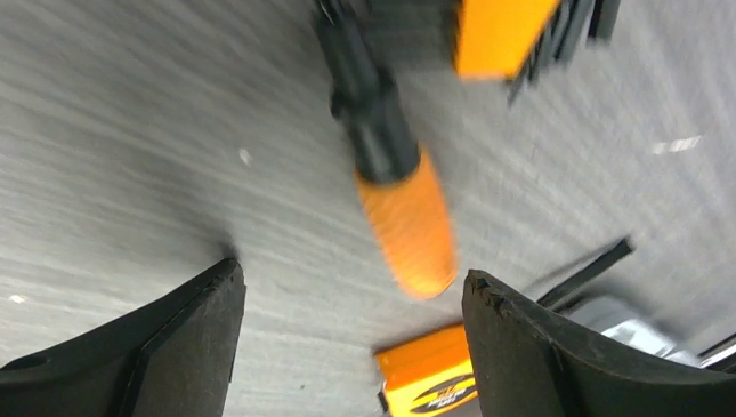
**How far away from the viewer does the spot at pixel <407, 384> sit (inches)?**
about 8.5 in

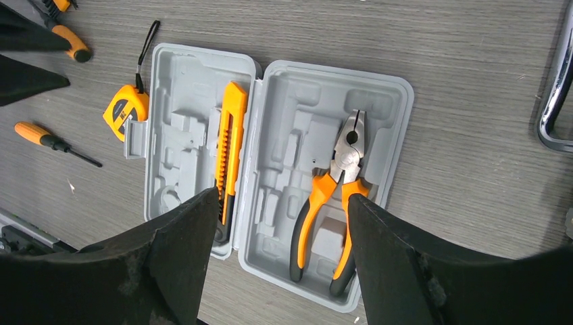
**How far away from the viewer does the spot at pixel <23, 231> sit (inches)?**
about 19.5 in

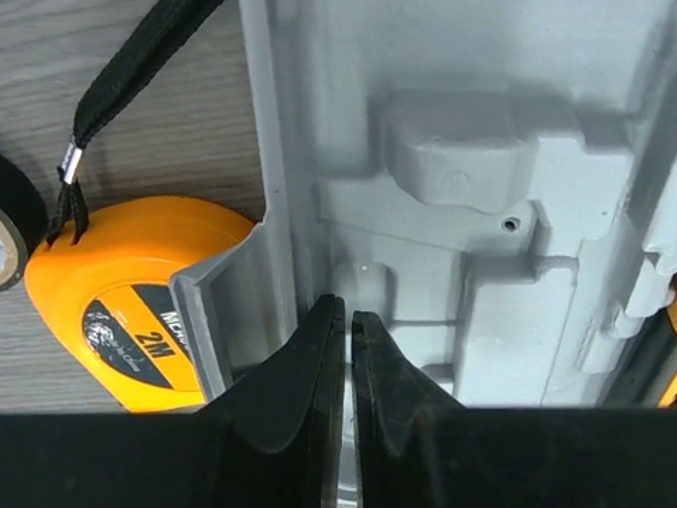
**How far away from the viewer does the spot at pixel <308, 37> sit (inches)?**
about 4.1 in

